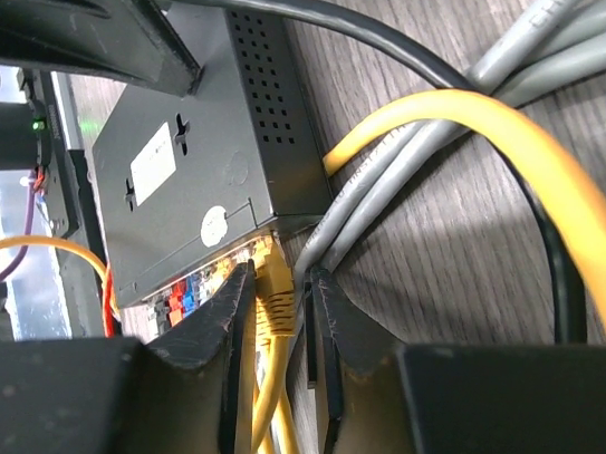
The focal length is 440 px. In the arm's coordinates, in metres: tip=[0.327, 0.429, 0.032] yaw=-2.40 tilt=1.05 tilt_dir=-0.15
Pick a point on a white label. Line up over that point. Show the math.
White label: pixel (214, 227)
Going straight down, the gripper lands at: (285, 276)
Gap right in the image ≈ -0.020 m
Gap up in the image ≈ 0.017 m
Image right, in the arm's axes = (cos(yaw), sin(yaw)) = (cos(-2.40), sin(-2.40)) = (-0.737, -0.675)
Image up, in the arm's axes = (-sin(yaw), cos(yaw)) = (0.675, -0.737)
Move = gap right · image right + gap up · image up = -0.020 · (-0.737, -0.675) + 0.017 · (0.675, -0.737) = (0.026, 0.001) m
Target = tip + move = (0.327, 0.429) + (0.026, 0.001) = (0.353, 0.430) m
Distance to move = √(0.026² + 0.001²) = 0.026 m
Lined up before the move (within 0.02 m)? 0.026 ≥ 0.02, so no
